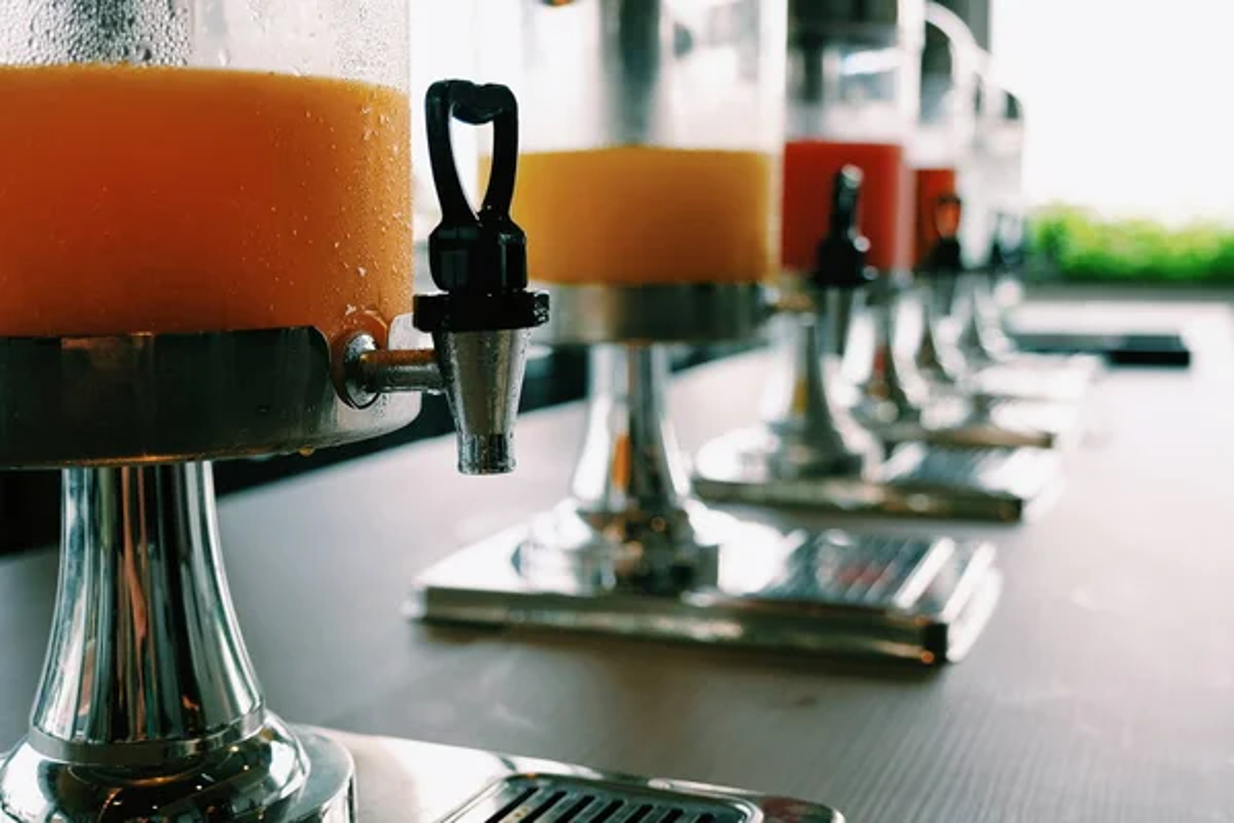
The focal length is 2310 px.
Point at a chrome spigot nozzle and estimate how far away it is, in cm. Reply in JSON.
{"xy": [484, 394], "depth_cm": 78.0}
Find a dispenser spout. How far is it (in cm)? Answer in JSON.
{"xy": [478, 278], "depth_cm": 77.0}
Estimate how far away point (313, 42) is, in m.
0.765
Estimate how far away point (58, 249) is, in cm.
72.8
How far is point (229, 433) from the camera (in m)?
0.746
